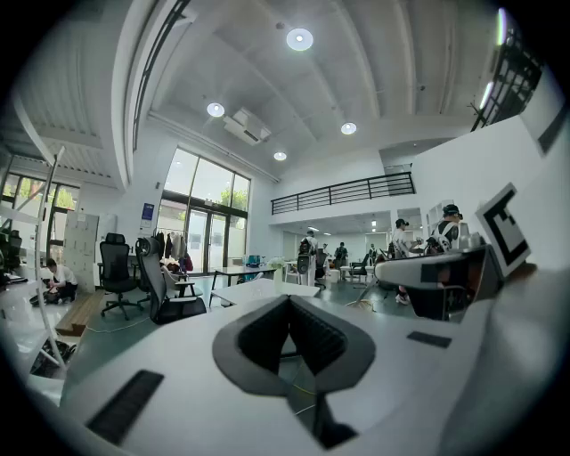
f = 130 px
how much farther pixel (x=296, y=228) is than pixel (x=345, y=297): 4.54 m
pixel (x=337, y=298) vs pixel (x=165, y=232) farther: Pixel (x=165, y=232)
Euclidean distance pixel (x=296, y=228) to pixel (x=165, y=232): 5.86 m
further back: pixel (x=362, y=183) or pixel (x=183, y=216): Pixel (x=362, y=183)
